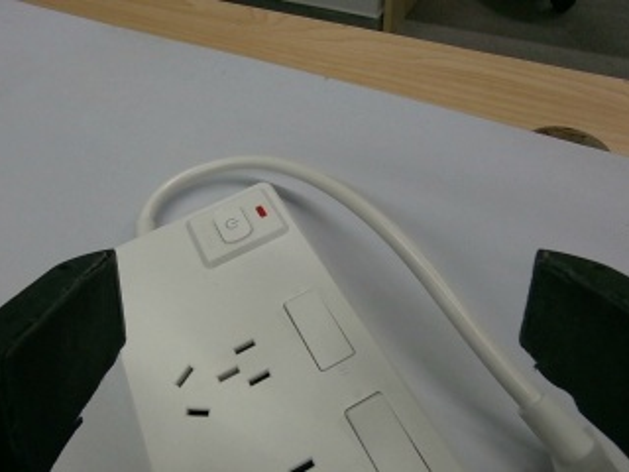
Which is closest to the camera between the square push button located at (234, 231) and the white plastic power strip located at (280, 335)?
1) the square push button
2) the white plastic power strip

2

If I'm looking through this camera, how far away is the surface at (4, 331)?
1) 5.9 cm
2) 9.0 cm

1

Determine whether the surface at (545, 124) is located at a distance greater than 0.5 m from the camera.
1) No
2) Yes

1

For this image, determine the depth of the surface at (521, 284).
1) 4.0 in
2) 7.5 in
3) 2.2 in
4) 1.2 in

2

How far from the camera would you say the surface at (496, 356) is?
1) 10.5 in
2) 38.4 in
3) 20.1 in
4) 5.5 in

4

